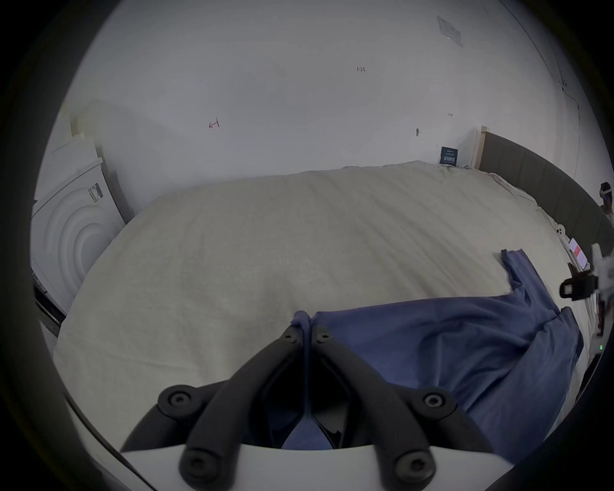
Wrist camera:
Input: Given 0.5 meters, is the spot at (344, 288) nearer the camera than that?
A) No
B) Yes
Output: B) Yes
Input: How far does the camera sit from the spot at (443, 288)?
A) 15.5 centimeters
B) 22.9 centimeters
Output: B) 22.9 centimeters
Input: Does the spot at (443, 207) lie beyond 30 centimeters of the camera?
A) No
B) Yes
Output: B) Yes
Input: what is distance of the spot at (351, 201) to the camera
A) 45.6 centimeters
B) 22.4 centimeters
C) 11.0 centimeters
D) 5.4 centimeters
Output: A) 45.6 centimeters
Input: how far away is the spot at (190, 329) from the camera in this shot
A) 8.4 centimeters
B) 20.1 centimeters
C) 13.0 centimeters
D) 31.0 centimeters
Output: B) 20.1 centimeters
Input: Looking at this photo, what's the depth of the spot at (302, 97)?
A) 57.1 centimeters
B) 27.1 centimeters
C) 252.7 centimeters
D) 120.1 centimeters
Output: A) 57.1 centimeters
